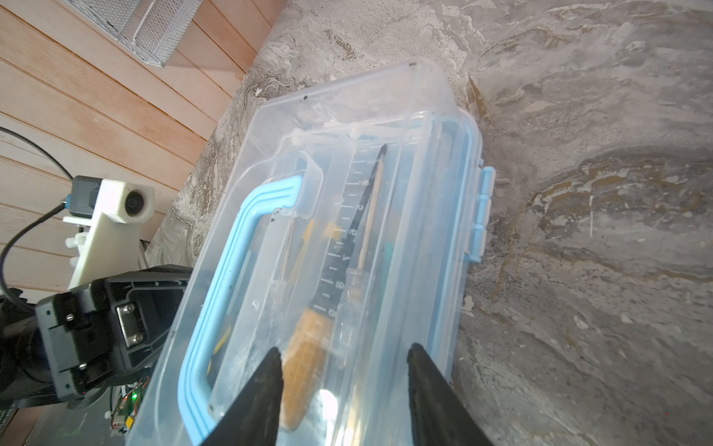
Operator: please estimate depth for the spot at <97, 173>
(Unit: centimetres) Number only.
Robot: 51.8
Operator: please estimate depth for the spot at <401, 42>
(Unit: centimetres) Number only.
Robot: 31.0
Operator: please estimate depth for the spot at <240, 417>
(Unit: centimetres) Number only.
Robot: 6.4
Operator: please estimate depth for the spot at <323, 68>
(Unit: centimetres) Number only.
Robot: 38.8
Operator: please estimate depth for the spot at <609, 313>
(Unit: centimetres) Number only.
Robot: 14.1
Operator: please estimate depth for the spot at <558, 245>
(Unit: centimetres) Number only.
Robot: 16.2
